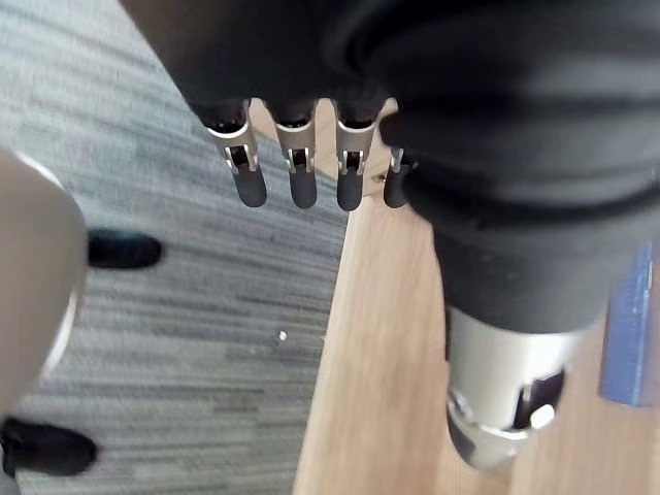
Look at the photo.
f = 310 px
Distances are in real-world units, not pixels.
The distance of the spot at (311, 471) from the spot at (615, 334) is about 23 inches.
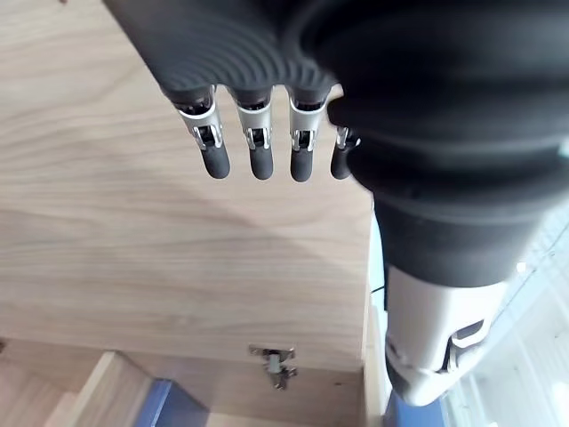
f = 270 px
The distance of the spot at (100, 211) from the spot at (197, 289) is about 5 inches.
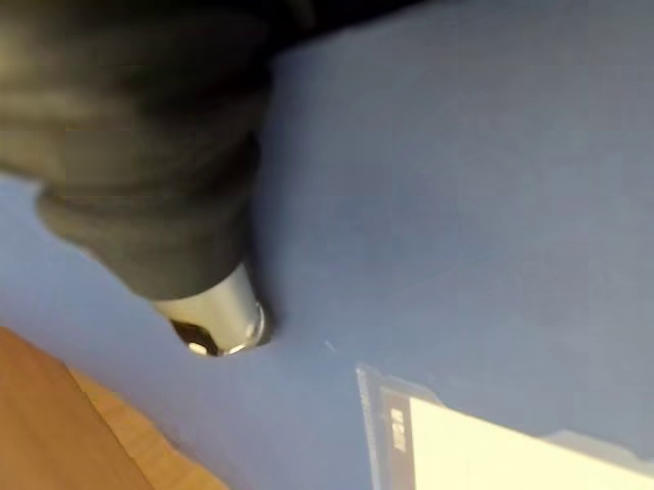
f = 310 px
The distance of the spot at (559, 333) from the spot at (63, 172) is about 5 inches.
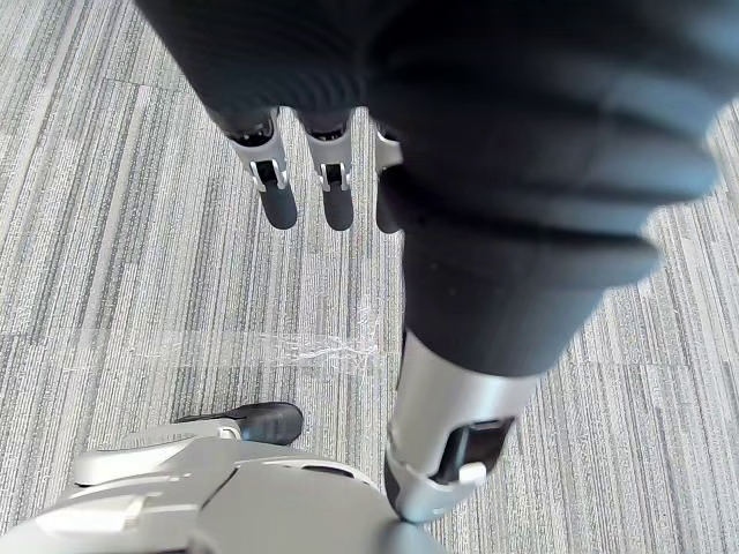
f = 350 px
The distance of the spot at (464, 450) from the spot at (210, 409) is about 22 inches.
